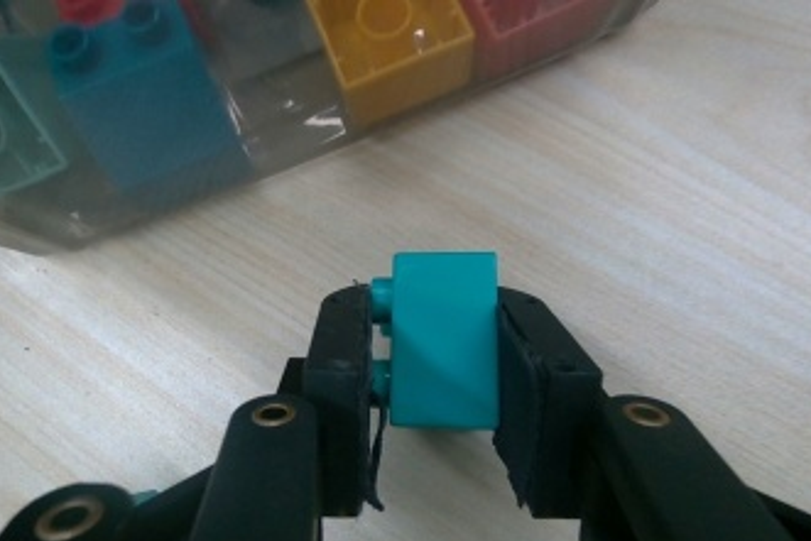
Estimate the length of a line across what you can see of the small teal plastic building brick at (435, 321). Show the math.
Actual span: about 3.2 cm
Edge pixels: (434, 252), (437, 426)
Span in pixels = sqrt((437 - 434)^2 + (426 - 252)^2) = 174 px
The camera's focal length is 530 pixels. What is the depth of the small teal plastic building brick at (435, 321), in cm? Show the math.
Depth = focal length * actual span / span in pixels = 530 * 3.2 / 174 = 9.7 cm
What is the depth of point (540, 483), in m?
0.078
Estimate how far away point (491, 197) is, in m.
0.137
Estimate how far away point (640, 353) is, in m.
0.124
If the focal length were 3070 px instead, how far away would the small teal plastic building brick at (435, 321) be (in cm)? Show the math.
Depth = focal length * actual span / span in pixels = 3070 * 3.2 / 174 = 56.5 cm
